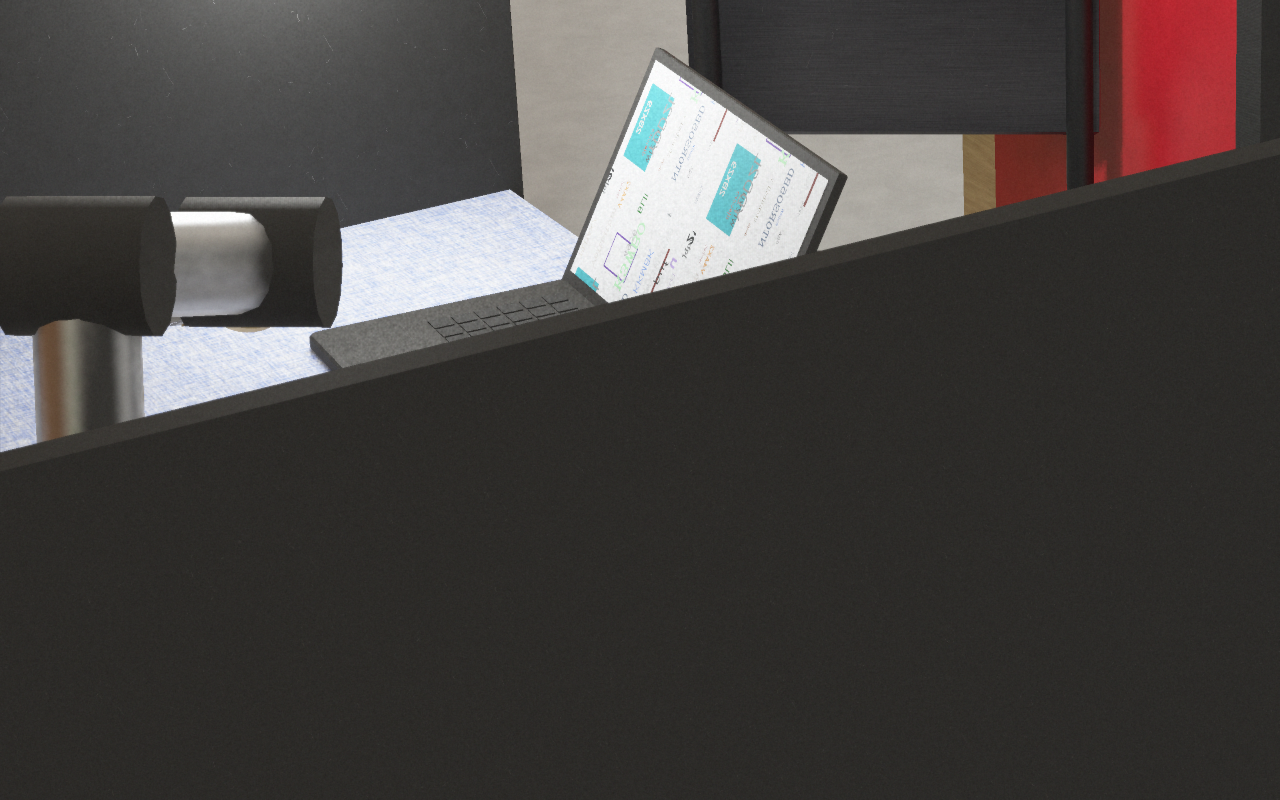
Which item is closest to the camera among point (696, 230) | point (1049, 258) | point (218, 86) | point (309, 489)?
point (309, 489)

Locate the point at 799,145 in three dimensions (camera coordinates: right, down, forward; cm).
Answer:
(11.5, -18.4, 280.1)

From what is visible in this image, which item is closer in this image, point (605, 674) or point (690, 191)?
point (605, 674)

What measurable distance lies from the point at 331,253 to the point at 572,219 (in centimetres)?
290.7

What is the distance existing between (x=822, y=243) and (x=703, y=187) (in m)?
2.43

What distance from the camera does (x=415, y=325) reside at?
298.5 centimetres

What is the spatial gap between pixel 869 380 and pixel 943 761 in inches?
9.15

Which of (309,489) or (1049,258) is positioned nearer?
(309,489)

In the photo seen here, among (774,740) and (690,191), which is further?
(690,191)

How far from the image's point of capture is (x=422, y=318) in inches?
117.98

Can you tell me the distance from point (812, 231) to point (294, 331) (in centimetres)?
47.5

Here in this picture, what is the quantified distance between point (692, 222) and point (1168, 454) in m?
0.90

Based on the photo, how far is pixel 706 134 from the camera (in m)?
2.92

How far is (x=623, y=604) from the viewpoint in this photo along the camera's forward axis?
1.92 metres

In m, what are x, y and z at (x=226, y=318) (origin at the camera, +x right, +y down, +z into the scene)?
(-0.270, -0.053, 2.538)

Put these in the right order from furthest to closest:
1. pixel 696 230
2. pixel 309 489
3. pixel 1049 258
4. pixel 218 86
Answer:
1. pixel 218 86
2. pixel 696 230
3. pixel 1049 258
4. pixel 309 489

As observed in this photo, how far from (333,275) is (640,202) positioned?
46.5 centimetres

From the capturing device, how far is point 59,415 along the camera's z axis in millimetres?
2365

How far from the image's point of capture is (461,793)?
6.282 feet

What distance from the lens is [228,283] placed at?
246.9 centimetres

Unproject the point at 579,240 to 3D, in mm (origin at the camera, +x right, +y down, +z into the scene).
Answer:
(-47, -125, 3047)

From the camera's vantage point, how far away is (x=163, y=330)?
238.6 centimetres

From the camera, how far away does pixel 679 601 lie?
1935 millimetres
